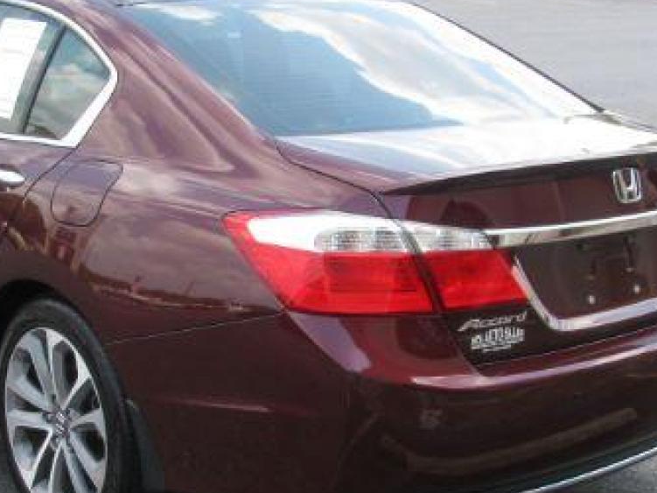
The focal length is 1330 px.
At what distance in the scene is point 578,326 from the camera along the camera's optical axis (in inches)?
135

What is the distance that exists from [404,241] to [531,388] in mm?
493

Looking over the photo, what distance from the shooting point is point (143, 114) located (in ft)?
12.2

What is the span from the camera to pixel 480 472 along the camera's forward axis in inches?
128

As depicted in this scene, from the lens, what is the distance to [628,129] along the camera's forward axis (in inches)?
161

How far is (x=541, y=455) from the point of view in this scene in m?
3.36

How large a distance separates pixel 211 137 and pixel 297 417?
2.78ft

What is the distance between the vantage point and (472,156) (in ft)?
11.5

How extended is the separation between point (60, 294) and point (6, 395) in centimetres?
49

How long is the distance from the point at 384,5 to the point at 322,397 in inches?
83.4

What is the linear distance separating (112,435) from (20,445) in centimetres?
57

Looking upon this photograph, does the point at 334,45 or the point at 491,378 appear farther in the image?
the point at 334,45

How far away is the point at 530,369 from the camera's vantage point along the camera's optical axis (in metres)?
3.31

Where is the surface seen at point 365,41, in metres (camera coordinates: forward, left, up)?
(4.39, -0.12, 0.67)

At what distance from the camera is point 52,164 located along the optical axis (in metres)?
3.84

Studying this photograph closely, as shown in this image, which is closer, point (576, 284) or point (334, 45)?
point (576, 284)

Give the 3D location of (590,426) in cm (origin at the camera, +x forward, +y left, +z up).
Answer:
(344, -67, -46)

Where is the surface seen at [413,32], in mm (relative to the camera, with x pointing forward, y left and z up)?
(4631, -290, 733)

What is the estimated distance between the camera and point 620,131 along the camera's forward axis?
4.01 m

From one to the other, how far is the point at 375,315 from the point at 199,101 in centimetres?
91
